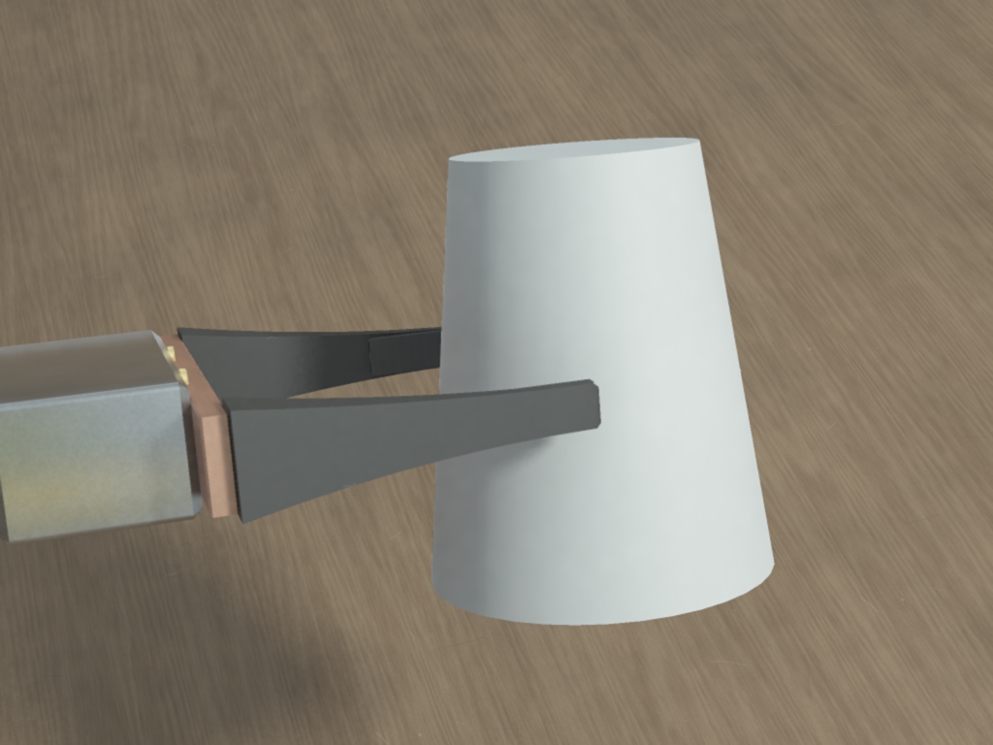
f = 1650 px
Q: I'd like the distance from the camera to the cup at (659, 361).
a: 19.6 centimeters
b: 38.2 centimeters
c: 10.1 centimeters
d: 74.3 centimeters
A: b
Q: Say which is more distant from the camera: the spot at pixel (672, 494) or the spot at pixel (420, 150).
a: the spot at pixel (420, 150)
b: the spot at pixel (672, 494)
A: a
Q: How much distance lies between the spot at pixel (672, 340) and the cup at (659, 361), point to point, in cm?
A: 0.6 centimeters.
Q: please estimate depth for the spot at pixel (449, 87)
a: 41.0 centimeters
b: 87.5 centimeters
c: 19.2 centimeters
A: b
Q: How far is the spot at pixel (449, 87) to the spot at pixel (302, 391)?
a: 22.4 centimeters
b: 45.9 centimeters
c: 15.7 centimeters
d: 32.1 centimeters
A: b
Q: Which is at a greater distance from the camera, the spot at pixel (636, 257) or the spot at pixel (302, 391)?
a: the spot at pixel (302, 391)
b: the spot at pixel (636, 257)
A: a
